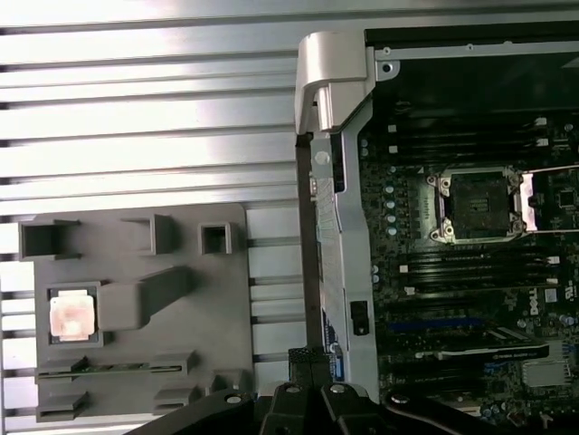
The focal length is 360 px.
Is distance camera to the dark motherboard socket located at (479, 204) smaller than 60 centimetres? Return a boolean.
true
How far away from the viewer does pixel (70, 310) sit?
34.8 centimetres
Work out how far pixel (306, 167) is from the camera's viewpoint.
35.7 centimetres
In the actual world, the dark motherboard socket located at (479, 204) is how far from pixel (376, 297)?
13.9 centimetres
How far is pixel (37, 396) from pixel (521, 185)?
53.5 centimetres
How far does pixel (521, 185) lie from the point of view of this shot?
35.1 centimetres
Give me the depth of pixel (526, 49).
21.1 centimetres
